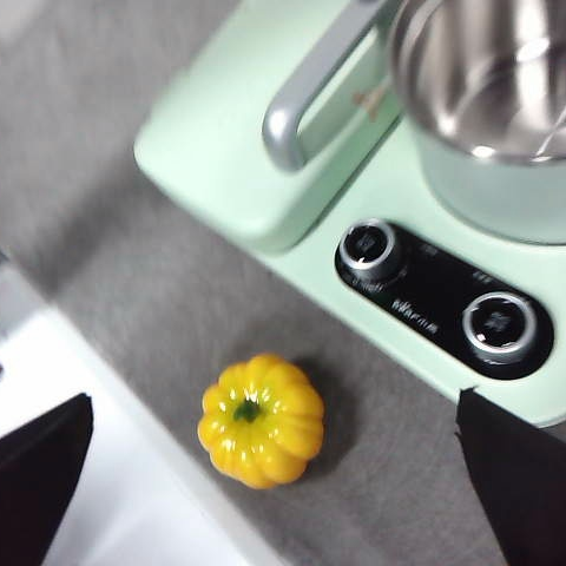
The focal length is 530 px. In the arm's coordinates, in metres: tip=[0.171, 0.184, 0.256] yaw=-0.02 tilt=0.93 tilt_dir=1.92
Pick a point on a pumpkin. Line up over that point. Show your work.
Pumpkin: pixel (263, 421)
Spot straight below the gripper: (448, 500)
Offset right in the image ~ -0.092 m
Offset up in the image ~ 0.041 m
Image right, in the arm's axes = (cos(yaw), sin(yaw)) = (cos(-0.02), sin(-0.02)) = (1.000, -0.020)
Image up, in the arm's axes = (-sin(yaw), cos(yaw)) = (0.020, 1.000)
Move = offset right * image right + offset up * image up = -0.092 * (1.000, -0.020) + 0.041 * (0.020, 1.000) = (-0.091, 0.043) m
Goal = tip + move = (0.171, 0.184) + (-0.091, 0.043) = (0.080, 0.227) m
Distance to move = sqrt((-0.091)**2 + 0.043**2) = 0.101 m
Lined up before moving (within 0.02 m)? 0.101 >= 0.02, so no
